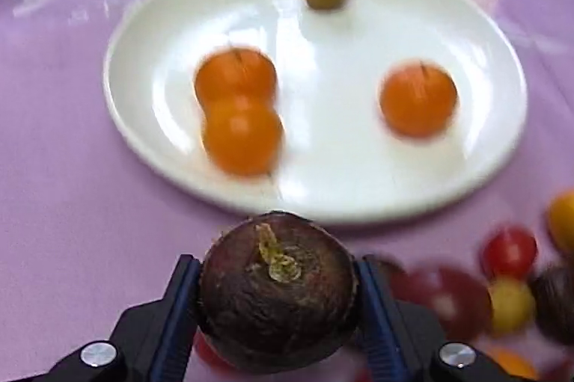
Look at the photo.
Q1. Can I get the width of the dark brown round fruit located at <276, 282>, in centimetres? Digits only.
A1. 3.8

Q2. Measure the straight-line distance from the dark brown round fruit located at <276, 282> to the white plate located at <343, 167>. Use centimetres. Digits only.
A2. 14.3

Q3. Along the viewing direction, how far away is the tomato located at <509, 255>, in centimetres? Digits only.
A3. 19.3

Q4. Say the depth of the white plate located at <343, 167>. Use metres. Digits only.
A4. 0.242

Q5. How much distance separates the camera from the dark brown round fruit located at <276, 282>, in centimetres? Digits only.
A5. 10.6

